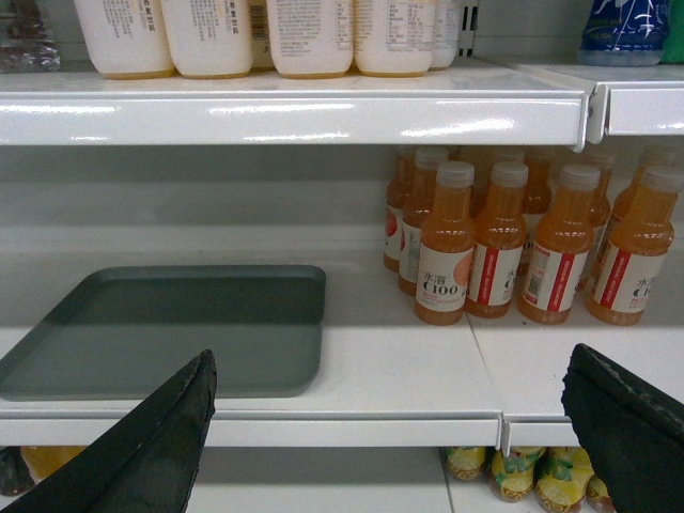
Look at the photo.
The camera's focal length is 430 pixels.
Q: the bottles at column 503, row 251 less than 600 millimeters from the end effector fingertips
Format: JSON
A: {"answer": true}
